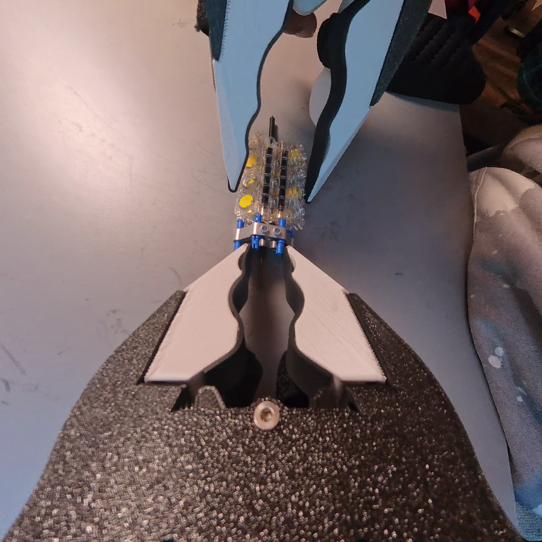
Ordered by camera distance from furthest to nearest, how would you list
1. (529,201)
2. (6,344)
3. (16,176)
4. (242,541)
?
(529,201) → (16,176) → (6,344) → (242,541)

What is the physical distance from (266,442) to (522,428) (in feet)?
0.720

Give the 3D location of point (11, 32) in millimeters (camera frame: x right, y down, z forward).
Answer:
(-187, -172, 164)

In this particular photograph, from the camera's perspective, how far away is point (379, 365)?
0.221ft

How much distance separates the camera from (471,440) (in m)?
0.162

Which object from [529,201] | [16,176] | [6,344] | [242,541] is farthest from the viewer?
[529,201]

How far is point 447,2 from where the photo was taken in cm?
69.3

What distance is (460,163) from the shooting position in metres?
0.248

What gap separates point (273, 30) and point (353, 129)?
0.205 feet

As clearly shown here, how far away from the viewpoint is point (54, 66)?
16.5cm

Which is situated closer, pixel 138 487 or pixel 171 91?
pixel 138 487

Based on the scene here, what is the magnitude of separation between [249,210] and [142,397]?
0.116 meters

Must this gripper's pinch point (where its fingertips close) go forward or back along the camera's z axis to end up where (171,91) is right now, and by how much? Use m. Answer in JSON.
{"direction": "forward", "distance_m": 0.031}

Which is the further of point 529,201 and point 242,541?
point 529,201

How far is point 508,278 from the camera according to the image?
0.169 meters

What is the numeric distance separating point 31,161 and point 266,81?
196 millimetres

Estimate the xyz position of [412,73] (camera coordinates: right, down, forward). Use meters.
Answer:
(0.152, -0.213, 0.245)

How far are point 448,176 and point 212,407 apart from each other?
30.2 cm

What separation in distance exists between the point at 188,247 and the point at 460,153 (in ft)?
1.008

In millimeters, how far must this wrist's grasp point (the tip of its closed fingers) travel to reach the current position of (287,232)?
16

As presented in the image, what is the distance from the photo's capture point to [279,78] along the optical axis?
218 mm

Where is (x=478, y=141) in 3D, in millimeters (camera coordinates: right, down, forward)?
(310, -193, 340)

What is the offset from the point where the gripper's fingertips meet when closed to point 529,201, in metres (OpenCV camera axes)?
(0.200, -0.039, 0.023)

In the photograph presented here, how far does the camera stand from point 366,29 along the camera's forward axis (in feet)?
0.350

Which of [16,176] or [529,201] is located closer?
[16,176]

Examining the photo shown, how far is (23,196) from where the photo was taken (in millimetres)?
136

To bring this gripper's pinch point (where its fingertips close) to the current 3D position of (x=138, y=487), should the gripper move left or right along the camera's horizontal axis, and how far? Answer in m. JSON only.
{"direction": "left", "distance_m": 0.024}
